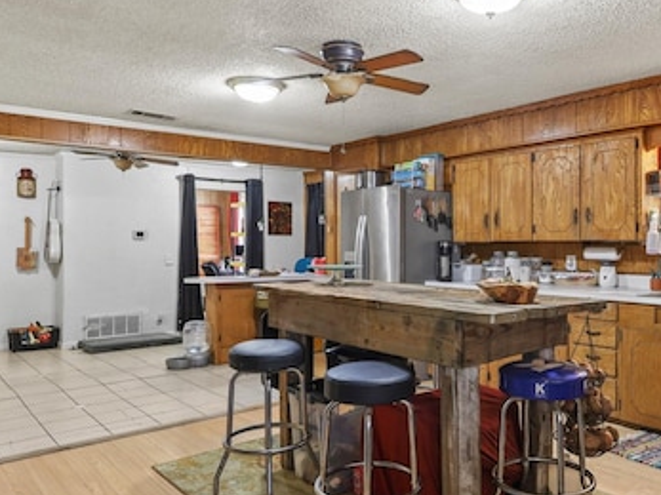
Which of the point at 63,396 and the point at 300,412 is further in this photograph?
the point at 63,396

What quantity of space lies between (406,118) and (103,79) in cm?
255

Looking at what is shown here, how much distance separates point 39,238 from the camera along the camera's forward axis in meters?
8.29

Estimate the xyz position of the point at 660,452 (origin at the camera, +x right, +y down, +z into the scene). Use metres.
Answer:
(1.99, 1.24, 3.25)

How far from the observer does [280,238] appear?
923 cm

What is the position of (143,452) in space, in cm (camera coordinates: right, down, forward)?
(-112, 126, 380)

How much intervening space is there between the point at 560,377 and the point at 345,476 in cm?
128

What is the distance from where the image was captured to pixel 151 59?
4009mm

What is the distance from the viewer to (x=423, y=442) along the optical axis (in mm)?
2533

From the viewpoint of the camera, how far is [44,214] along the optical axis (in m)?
8.30

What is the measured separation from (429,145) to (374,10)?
303cm

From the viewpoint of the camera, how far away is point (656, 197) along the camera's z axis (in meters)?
4.18

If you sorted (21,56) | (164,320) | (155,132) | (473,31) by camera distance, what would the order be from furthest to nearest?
(164,320) > (155,132) > (21,56) > (473,31)

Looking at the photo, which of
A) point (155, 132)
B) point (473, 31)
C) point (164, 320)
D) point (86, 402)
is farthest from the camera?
point (164, 320)

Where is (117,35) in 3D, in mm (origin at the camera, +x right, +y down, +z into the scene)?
(-1177, -1202, 3567)

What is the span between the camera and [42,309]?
8.29m

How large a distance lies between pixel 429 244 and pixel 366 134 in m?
1.50

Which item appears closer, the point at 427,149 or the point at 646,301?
the point at 646,301

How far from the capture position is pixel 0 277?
26.4ft

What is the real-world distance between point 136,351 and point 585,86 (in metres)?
5.88

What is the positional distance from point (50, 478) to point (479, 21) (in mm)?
3412

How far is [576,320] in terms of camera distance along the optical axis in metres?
4.04

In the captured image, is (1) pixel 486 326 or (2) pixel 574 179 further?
(2) pixel 574 179
